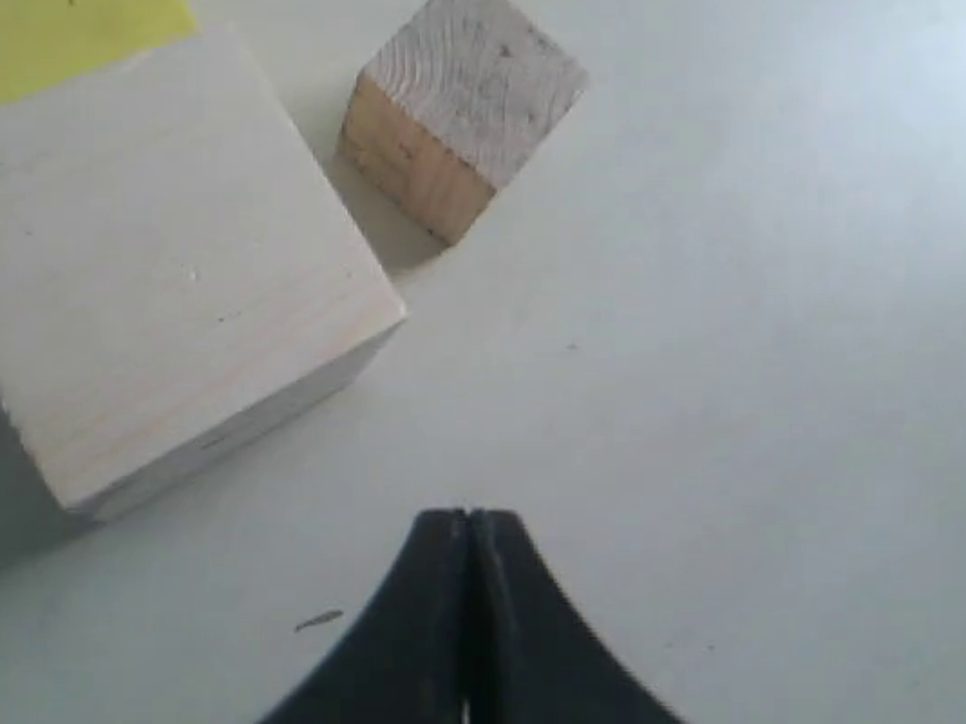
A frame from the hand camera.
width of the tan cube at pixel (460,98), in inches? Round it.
~3 inches
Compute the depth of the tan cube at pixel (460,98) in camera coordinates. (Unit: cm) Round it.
~24 centimetres
